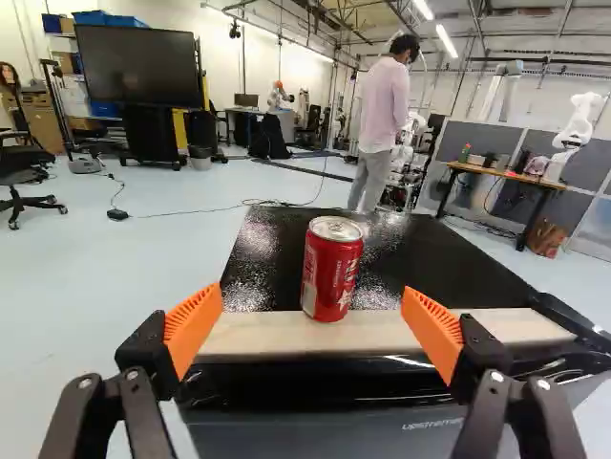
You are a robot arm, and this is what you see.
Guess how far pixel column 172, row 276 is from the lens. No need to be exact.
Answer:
1.5 m
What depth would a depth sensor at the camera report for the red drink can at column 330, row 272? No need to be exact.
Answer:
0.2 m
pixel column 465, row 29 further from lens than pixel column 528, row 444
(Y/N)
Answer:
Y
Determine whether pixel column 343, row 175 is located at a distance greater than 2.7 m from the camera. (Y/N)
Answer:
Y
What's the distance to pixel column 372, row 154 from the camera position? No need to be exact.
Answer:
2.1 m
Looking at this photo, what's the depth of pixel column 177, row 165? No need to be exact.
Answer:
3.8 m
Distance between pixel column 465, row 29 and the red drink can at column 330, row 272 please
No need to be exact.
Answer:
9.0 m
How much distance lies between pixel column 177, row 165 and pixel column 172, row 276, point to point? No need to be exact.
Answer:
3.1 m
